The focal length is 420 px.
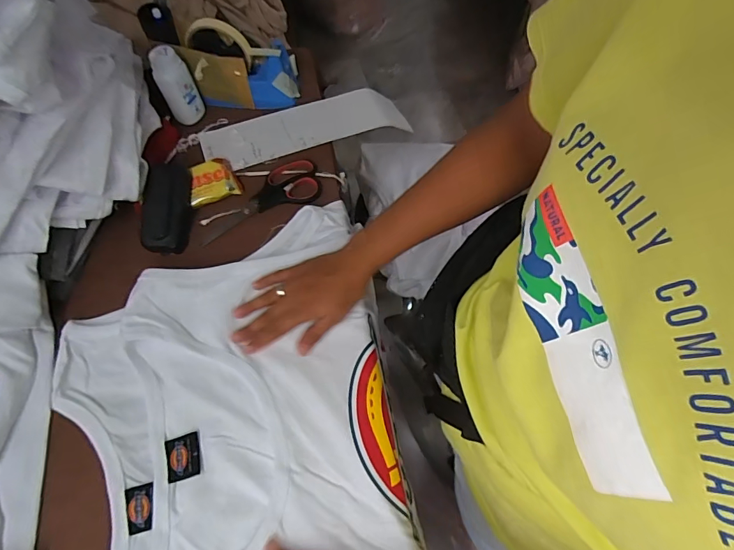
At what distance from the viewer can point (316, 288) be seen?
1.489ft

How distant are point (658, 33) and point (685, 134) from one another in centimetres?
5.0

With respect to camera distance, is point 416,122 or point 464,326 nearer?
point 464,326

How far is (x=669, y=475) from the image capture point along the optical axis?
0.163 meters

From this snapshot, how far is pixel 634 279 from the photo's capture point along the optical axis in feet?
0.618

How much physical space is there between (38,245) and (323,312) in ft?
1.006

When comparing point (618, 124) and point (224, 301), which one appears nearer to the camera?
point (618, 124)

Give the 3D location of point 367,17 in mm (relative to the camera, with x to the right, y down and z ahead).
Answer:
(1, -1083, 1766)

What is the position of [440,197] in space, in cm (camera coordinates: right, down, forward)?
(7.4, -7.8, 42.4)

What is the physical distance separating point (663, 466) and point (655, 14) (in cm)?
19.1

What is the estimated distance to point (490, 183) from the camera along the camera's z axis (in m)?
0.414

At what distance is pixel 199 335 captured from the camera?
47.6cm

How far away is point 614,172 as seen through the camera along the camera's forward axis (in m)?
0.199

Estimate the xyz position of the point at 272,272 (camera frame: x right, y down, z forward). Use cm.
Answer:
(-11.1, -0.3, 49.6)

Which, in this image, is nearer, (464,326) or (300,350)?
(464,326)

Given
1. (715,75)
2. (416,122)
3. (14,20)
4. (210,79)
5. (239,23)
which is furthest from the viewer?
(416,122)

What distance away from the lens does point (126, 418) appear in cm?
43.0

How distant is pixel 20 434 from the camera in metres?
0.418

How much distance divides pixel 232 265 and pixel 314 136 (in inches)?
9.08

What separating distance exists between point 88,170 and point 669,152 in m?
0.504

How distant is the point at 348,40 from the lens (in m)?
1.766

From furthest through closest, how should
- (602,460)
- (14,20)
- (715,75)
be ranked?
(14,20) → (602,460) → (715,75)

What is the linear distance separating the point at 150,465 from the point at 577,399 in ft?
1.298
